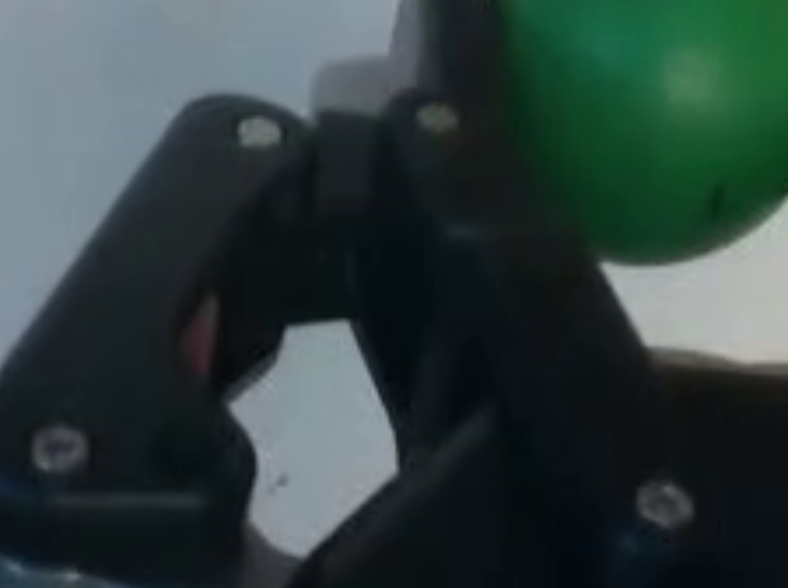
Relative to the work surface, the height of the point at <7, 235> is 0.0 cm.
